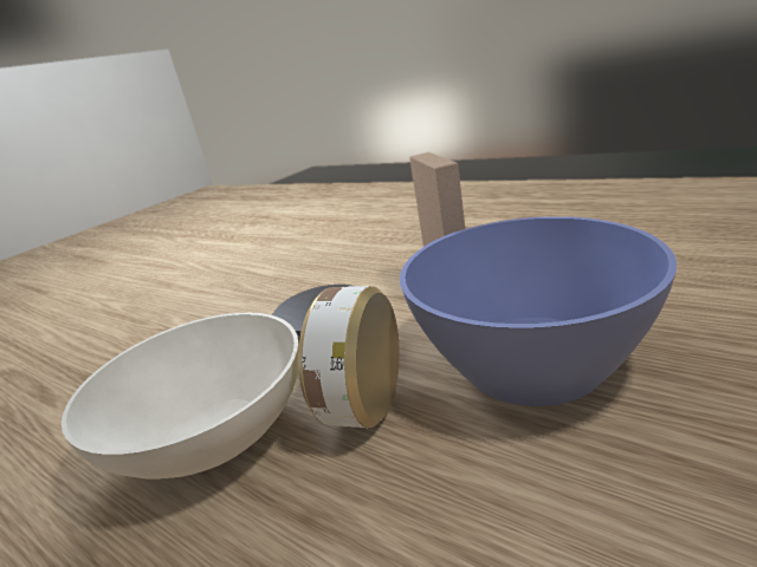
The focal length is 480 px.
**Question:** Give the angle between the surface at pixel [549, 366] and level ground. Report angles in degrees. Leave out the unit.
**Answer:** 68

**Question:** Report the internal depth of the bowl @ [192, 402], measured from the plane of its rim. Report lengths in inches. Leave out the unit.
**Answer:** 2.0

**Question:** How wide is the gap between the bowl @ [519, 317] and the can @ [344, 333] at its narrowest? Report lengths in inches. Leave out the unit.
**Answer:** 0.4

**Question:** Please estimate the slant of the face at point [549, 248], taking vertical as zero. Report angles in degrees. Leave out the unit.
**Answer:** 19

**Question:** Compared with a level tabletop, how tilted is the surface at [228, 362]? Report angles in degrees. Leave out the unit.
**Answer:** 48

